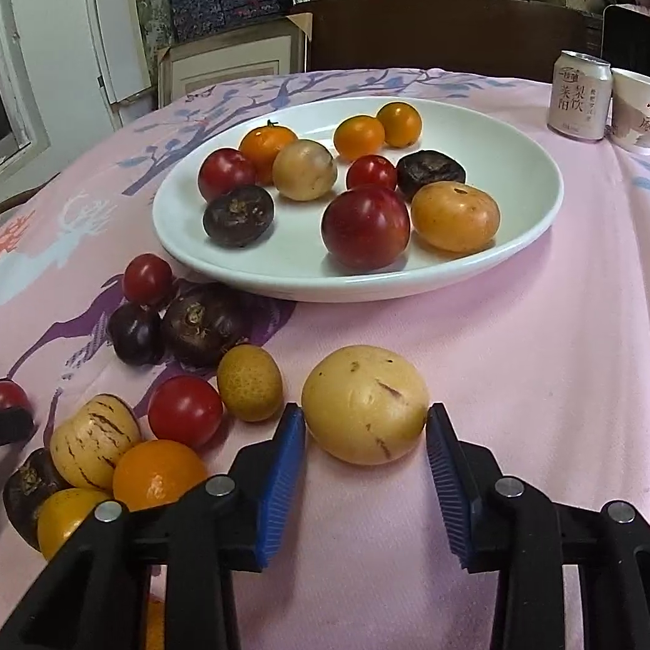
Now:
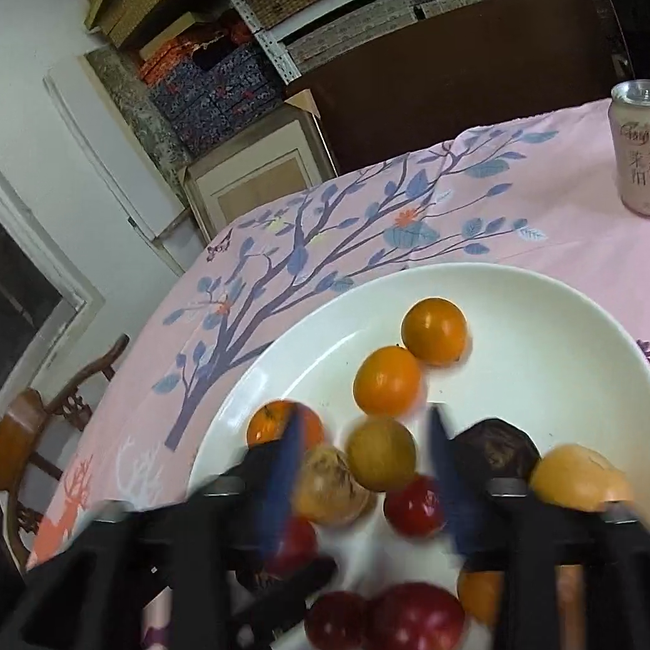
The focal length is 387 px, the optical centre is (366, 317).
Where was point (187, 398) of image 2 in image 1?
[154, 166]
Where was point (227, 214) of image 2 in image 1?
hidden
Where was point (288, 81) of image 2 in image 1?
[296, 2]
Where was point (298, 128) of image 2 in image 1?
[287, 43]
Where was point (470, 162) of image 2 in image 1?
[440, 82]
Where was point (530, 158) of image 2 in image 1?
[487, 90]
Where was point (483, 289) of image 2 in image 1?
[437, 115]
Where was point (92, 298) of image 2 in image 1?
[37, 140]
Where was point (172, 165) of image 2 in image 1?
[156, 43]
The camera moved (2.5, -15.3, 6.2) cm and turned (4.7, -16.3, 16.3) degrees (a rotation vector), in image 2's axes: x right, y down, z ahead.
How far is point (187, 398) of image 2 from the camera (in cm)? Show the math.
In image 1: (154, 166)
Lens distortion: too large to triangulate
Estimated depth ≈ 34.2 cm
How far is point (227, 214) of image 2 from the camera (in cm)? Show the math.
In image 1: hidden, so can't triangulate
Estimated depth ≈ 131.9 cm
